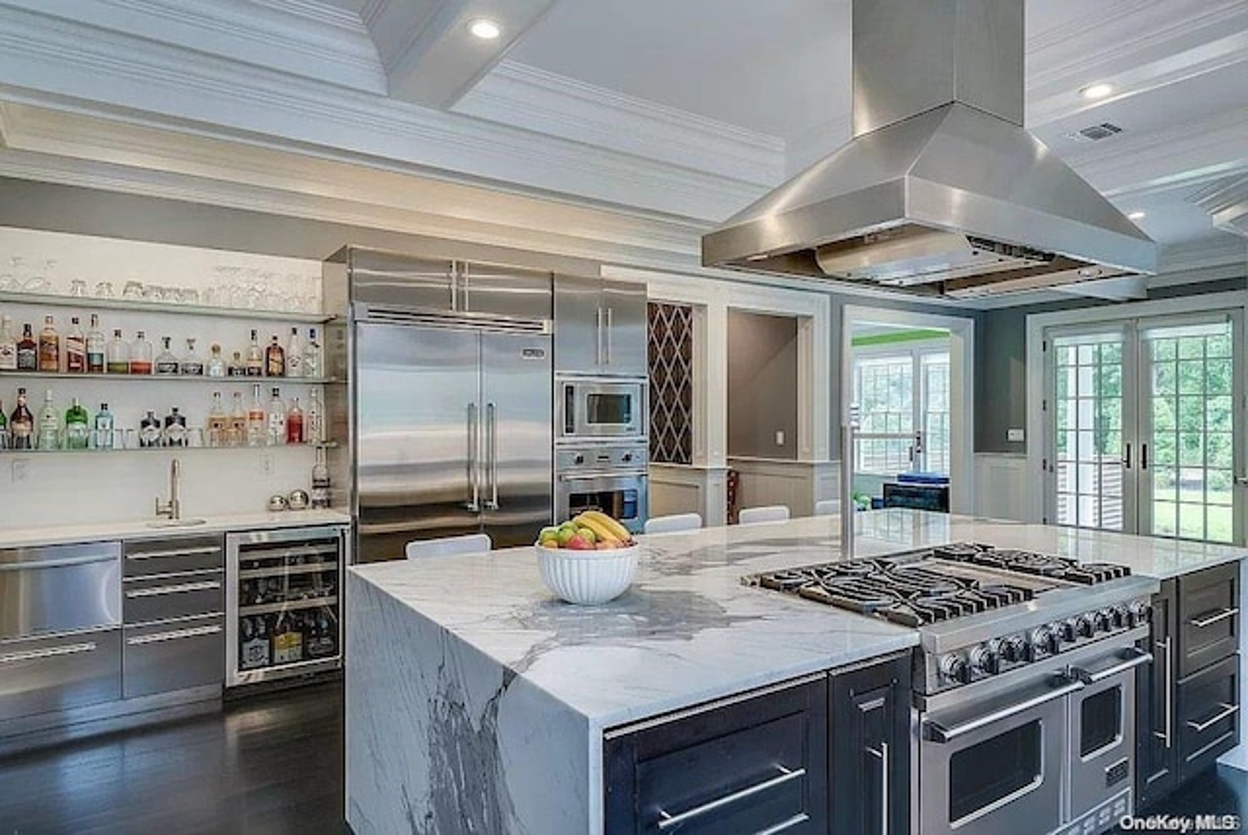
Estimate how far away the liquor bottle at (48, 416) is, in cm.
392.6
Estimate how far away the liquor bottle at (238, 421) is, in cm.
441.8
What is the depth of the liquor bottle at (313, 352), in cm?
459.0
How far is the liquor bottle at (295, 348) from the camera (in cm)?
456.2
